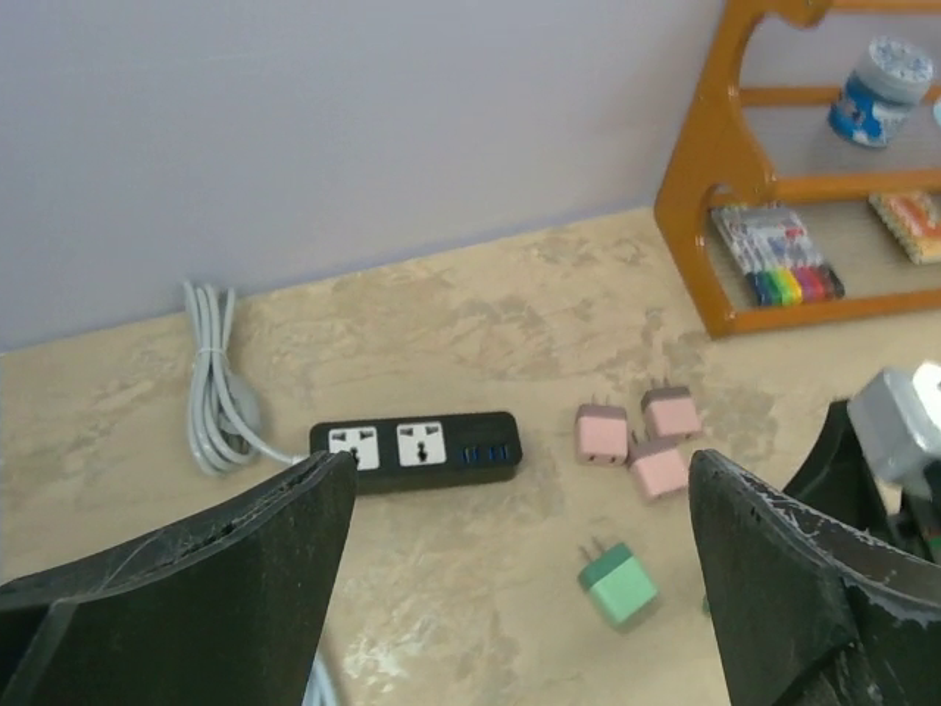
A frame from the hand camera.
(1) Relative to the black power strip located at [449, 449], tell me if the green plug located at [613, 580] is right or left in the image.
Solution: right
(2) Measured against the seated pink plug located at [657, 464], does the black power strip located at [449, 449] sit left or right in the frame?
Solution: left
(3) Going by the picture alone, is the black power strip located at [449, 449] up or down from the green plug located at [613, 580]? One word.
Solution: up
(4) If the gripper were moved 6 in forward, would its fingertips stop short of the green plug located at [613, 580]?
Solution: No.
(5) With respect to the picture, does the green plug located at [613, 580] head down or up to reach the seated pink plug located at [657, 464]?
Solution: up
